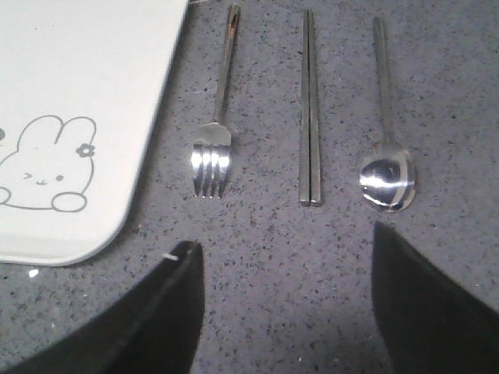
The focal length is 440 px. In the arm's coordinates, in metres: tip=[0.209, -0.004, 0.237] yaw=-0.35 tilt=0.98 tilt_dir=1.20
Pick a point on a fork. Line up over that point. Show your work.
Fork: pixel (212, 139)
Where the gripper would land: (286, 364)
Offset right in the image ≈ -0.048 m
Offset up in the image ≈ 0.138 m
Image right, in the arm's axes = (cos(yaw), sin(yaw)) = (cos(-0.35), sin(-0.35)) = (0.939, -0.343)
Image up, in the arm's axes = (-sin(yaw), cos(yaw)) = (0.343, 0.939)
Move = offset right × image right + offset up × image up = -0.048 × (0.939, -0.343) + 0.138 × (0.343, 0.939) = (0.002, 0.146) m
Goal = tip + move = (0.209, -0.004) + (0.002, 0.146) = (0.211, 0.142) m
Length of the move = √(0.002² + 0.146²) = 0.146 m
Lined up before the move (within 0.02 m)? 0.146 ≥ 0.02, so no
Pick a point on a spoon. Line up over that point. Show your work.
Spoon: pixel (388, 169)
Where the gripper would land: (286, 364)
Offset right in the image ≈ 0.070 m
Offset up in the image ≈ 0.117 m
Image right, in the arm's axes = (cos(yaw), sin(yaw)) = (cos(-0.35), sin(-0.35)) = (0.939, -0.343)
Image up, in the arm's axes = (-sin(yaw), cos(yaw)) = (0.343, 0.939)
Move = offset right × image right + offset up × image up = 0.070 × (0.939, -0.343) + 0.117 × (0.343, 0.939) = (0.106, 0.086) m
Goal = tip + move = (0.209, -0.004) + (0.106, 0.086) = (0.315, 0.082) m
Length of the move = √(0.106² + 0.086²) = 0.136 m
Lined up before the move (within 0.02 m)? 0.136 ≥ 0.02, so no
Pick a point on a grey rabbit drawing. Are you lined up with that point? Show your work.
Grey rabbit drawing: pixel (48, 171)
Where the gripper would land: (286, 364)
Offset right in the image ≈ -0.149 m
Offset up in the image ≈ 0.111 m
Image right, in the arm's axes = (cos(yaw), sin(yaw)) = (cos(-0.35), sin(-0.35)) = (0.939, -0.343)
Image up, in the arm's axes = (-sin(yaw), cos(yaw)) = (0.343, 0.939)
Move = offset right × image right + offset up × image up = -0.149 × (0.939, -0.343) + 0.111 × (0.343, 0.939) = (-0.102, 0.155) m
Goal = tip + move = (0.209, -0.004) + (-0.102, 0.155) = (0.107, 0.151) m
Length of the move = √((-0.102)² + 0.155²) = 0.186 m
Lined up (within 0.02 m)? 0.186 ≥ 0.02, so no
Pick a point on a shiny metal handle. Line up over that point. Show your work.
Shiny metal handle: pixel (380, 40)
Where the gripper would land: (286, 364)
Offset right in the image ≈ 0.080 m
Offset up in the image ≈ 0.241 m
Image right, in the arm's axes = (cos(yaw), sin(yaw)) = (cos(-0.35), sin(-0.35)) = (0.939, -0.343)
Image up, in the arm's axes = (-sin(yaw), cos(yaw)) = (0.343, 0.939)
Move = offset right × image right + offset up × image up = 0.080 × (0.939, -0.343) + 0.241 × (0.343, 0.939) = (0.158, 0.199) m
Goal = tip + move = (0.209, -0.004) + (0.158, 0.199) = (0.367, 0.195) m
Length of the move = √(0.158² + 0.199²) = 0.254 m
Lined up before the move (within 0.02 m)? 0.254 ≥ 0.02, so no
